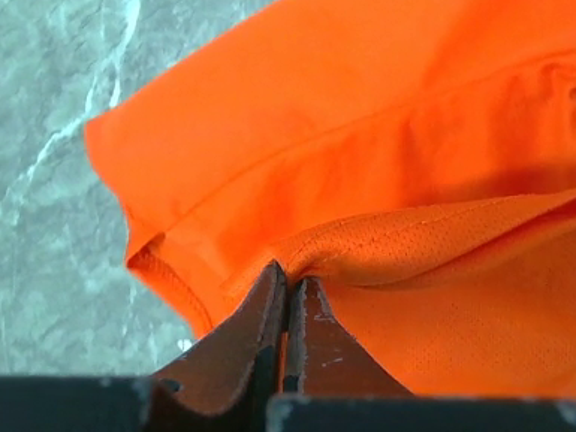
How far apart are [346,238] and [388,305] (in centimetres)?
4.2

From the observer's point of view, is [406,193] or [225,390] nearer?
[225,390]

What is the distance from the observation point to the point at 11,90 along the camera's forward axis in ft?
1.008

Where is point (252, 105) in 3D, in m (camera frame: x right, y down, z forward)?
(-0.014, -0.045, 0.237)

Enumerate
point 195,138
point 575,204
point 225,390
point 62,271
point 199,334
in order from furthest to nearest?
point 62,271 > point 199,334 > point 195,138 > point 575,204 > point 225,390

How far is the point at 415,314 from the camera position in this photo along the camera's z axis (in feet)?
0.621

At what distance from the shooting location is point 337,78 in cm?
22.5

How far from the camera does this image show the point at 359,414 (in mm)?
33

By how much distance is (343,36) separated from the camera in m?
0.224

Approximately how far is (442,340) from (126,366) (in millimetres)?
173

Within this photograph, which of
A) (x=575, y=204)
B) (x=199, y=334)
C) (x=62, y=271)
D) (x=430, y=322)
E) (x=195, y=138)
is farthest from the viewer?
(x=62, y=271)

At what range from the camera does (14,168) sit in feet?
1.028

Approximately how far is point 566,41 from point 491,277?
0.083 meters

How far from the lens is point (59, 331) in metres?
0.315

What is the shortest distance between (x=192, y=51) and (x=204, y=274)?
0.099 metres

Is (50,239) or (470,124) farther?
(50,239)

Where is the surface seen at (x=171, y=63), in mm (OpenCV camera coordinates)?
(-52, -69, 265)

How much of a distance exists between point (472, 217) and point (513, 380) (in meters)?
0.070

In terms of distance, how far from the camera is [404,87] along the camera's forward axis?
213 mm

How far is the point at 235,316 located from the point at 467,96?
0.446 feet

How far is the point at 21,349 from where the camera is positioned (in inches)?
12.93

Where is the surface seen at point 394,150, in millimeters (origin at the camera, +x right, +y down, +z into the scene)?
(40, -25, 217)

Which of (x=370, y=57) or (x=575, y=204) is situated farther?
(x=370, y=57)
